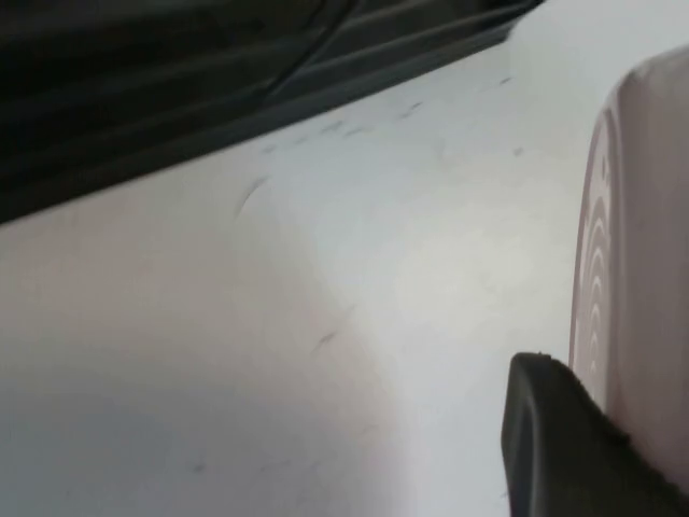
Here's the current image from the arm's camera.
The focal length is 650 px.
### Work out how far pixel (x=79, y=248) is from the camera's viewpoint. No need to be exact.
Around 24 centimeters.

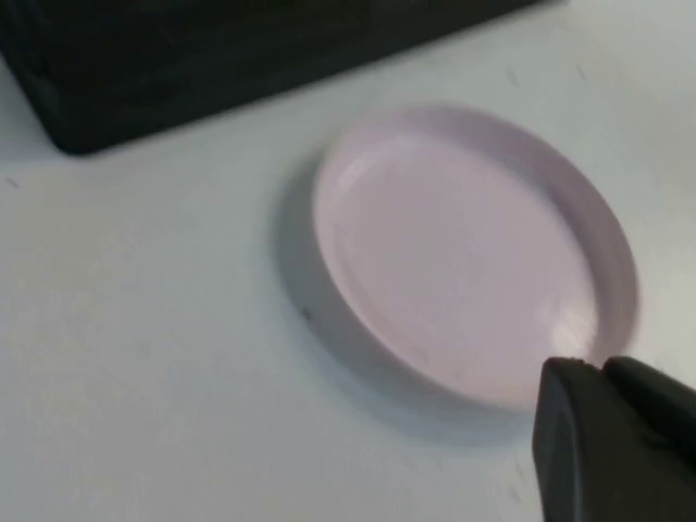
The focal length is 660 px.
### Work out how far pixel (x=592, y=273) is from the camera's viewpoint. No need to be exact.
Around 38 centimeters.

